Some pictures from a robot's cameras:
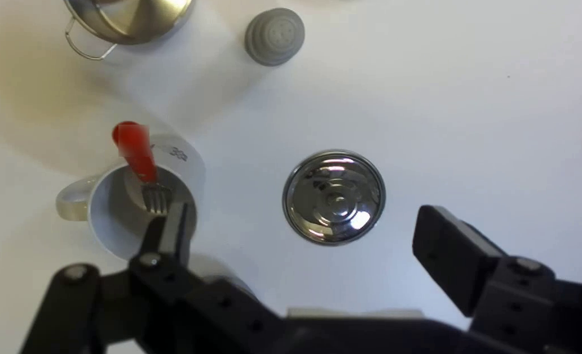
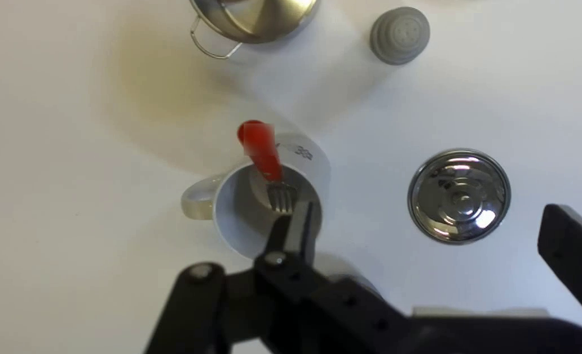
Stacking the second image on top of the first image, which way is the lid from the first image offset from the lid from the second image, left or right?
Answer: left
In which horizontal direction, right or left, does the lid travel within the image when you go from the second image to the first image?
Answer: left
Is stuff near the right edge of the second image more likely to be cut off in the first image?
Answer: no
